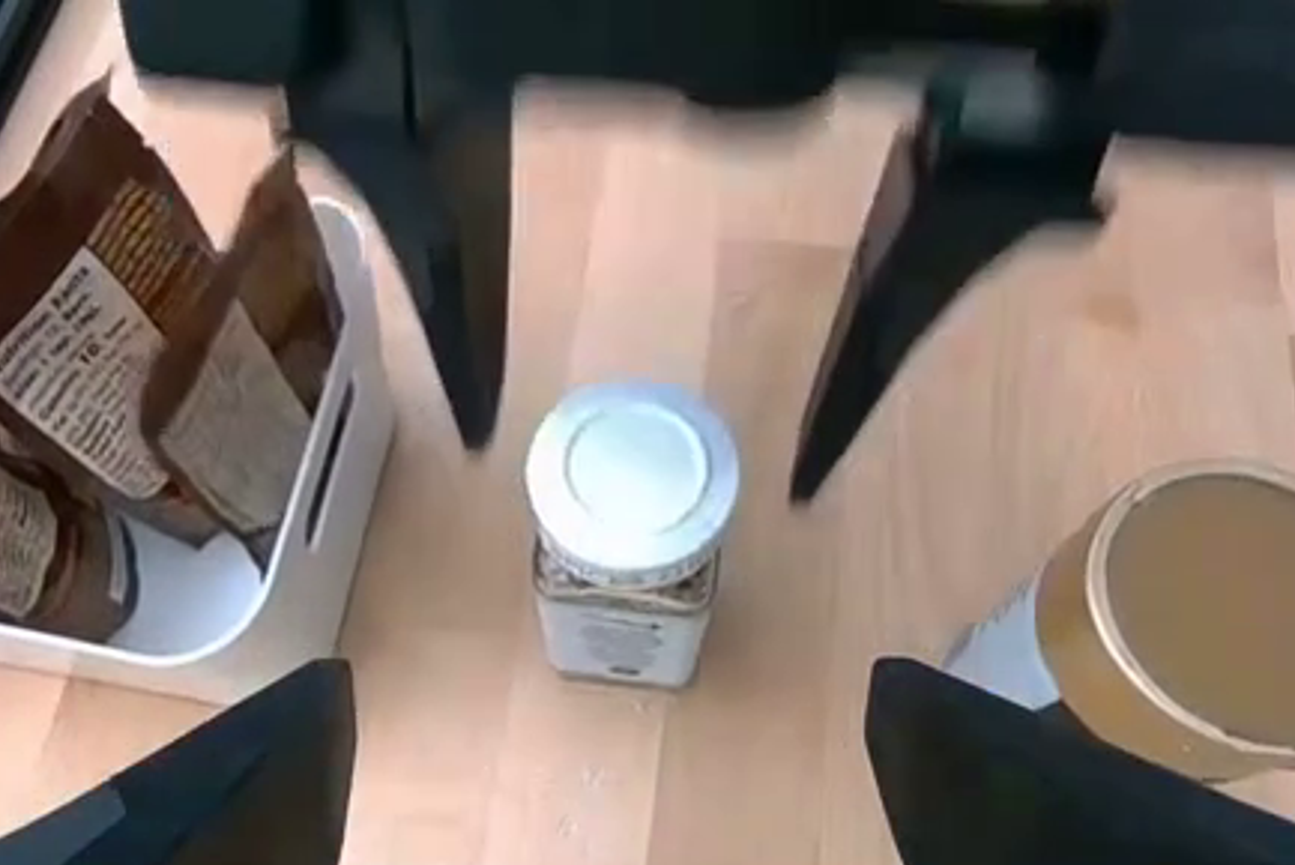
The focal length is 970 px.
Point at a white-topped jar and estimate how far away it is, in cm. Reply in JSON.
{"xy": [632, 453], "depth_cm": 20.2}
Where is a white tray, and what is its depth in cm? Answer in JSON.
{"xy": [198, 612], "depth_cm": 30.7}
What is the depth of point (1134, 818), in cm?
6.7
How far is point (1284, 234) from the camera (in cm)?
33.1
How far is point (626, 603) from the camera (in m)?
0.220
